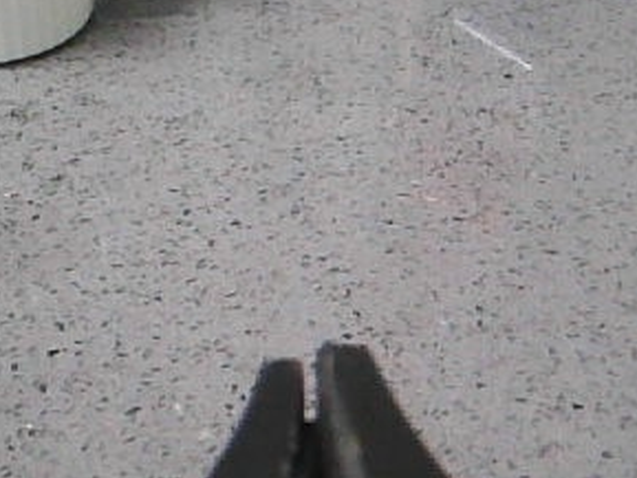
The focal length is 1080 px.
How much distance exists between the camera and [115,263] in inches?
11.68

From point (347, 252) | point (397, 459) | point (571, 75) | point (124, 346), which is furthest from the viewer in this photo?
point (571, 75)

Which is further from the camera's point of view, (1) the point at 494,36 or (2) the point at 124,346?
(1) the point at 494,36

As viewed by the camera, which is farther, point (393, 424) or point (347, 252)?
point (347, 252)

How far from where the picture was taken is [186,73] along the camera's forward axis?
365 mm

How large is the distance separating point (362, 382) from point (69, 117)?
0.255m

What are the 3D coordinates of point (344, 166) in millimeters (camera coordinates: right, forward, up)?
(8, 335, 22)

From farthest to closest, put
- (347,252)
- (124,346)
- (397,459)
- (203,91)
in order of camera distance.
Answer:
(203,91), (347,252), (124,346), (397,459)

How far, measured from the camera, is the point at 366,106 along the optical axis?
0.359 metres

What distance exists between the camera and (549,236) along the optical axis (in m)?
0.318

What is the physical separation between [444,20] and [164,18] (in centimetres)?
10.5

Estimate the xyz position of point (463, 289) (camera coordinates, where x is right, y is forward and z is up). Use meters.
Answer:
(0.040, 0.300, -0.014)

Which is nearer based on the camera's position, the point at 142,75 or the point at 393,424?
the point at 393,424

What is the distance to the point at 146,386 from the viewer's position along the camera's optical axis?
267 mm

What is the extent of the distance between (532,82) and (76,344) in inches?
7.40

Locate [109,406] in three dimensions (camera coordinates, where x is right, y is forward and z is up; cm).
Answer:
(-5.0, 26.2, -3.9)

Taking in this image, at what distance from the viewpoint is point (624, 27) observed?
0.410m

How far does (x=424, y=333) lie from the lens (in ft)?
0.942

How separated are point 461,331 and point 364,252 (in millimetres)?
37

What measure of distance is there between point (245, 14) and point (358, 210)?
114mm

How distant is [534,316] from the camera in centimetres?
29.5

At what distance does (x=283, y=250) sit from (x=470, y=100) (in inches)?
3.93

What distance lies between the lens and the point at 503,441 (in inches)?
10.39
